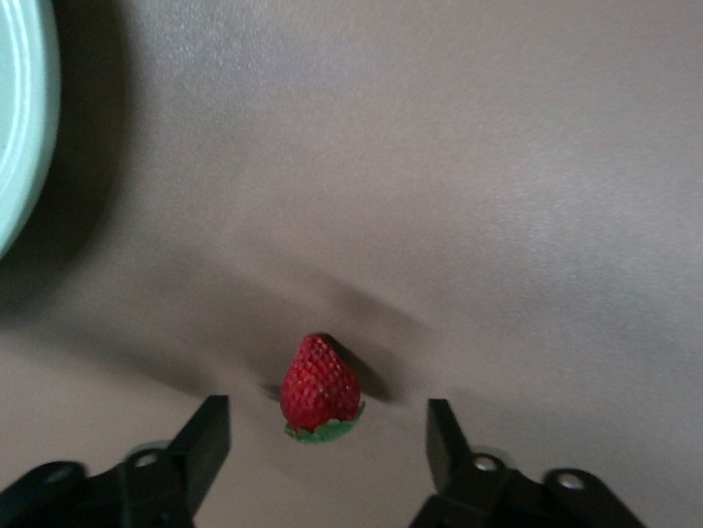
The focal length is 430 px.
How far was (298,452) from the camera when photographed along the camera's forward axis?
180 mm

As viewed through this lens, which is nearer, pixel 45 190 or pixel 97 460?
pixel 45 190

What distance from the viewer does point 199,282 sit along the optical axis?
0.523 ft

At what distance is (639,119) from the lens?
141 millimetres

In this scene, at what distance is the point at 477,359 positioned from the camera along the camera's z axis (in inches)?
6.54

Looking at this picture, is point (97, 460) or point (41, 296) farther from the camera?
point (97, 460)

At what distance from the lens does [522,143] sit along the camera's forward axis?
0.143 meters

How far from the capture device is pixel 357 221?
0.499 feet

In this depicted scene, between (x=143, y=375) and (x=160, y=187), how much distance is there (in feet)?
0.252

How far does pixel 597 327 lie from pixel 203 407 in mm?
147

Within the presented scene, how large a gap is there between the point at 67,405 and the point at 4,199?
0.094m

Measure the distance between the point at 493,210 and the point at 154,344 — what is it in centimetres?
13.9

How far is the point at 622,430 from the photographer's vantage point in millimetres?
174

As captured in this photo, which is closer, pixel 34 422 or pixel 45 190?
pixel 45 190

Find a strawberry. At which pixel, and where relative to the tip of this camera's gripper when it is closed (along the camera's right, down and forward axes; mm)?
(320, 387), offset (-2, -21, -15)

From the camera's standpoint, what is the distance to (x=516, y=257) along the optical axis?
6.08 inches

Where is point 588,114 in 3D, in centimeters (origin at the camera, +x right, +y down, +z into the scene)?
(7.8, -5.1, 14.0)

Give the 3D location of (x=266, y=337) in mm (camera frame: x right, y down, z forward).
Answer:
(-34, 26, 165)
